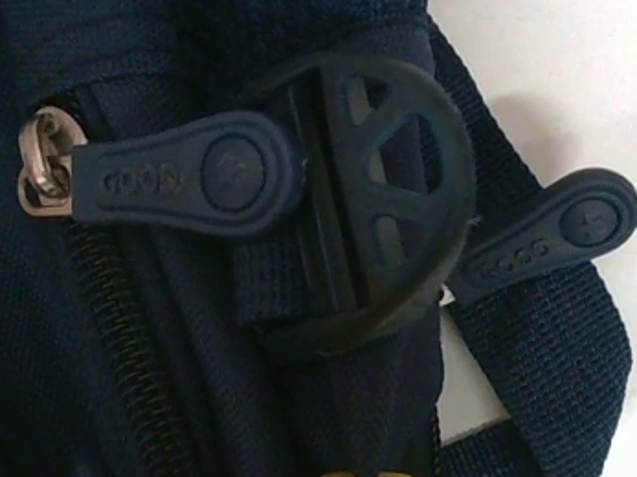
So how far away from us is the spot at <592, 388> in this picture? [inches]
4.2 in
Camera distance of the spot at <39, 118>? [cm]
8.9 cm
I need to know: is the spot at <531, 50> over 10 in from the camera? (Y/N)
N
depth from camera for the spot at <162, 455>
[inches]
3.4 in
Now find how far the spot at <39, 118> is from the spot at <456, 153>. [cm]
5.0 cm
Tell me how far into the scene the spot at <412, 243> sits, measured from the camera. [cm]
7.6 cm
